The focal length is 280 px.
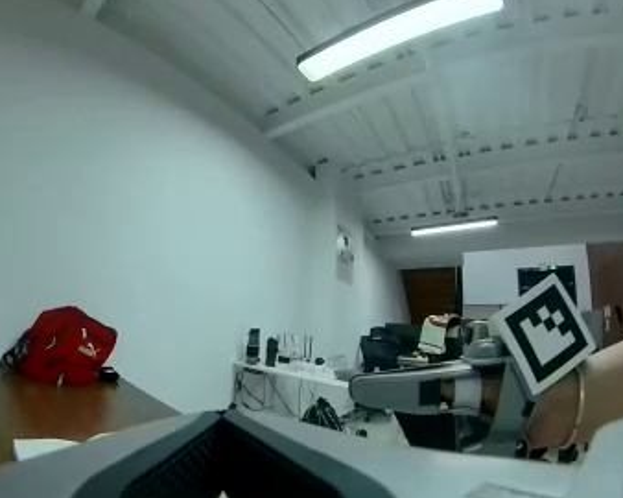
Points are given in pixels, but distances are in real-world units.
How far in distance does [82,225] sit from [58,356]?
62.5cm

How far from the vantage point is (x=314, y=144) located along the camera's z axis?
2.953 m

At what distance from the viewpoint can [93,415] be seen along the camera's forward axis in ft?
1.630

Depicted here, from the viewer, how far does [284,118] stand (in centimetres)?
235.7

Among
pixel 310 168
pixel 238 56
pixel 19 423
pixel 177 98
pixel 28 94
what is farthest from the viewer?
pixel 310 168

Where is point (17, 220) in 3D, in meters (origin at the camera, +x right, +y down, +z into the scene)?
(-1.147, -0.161, 0.712)

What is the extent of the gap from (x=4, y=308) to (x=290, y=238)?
2.189m

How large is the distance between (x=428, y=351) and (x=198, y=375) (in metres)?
2.142

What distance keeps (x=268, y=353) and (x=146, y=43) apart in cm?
225.9

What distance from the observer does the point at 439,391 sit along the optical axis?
0.675 feet

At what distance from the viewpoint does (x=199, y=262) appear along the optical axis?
159.1cm

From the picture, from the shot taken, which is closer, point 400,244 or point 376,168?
point 376,168

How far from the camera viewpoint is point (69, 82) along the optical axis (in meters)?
0.947

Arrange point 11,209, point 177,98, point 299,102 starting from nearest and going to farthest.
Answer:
point 11,209 → point 177,98 → point 299,102

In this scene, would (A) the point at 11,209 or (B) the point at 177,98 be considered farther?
(B) the point at 177,98

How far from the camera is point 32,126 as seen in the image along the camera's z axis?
2.576ft

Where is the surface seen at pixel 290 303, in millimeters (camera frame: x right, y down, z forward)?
(-173, 475, 2448)

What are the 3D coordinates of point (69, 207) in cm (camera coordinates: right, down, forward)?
(-104.5, -22.4, 92.4)

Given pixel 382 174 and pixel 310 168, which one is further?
pixel 382 174

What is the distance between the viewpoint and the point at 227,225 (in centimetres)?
185.1

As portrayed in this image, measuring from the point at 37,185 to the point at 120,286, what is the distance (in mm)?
624

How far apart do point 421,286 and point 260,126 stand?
4631 mm

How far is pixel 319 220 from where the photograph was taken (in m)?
3.021
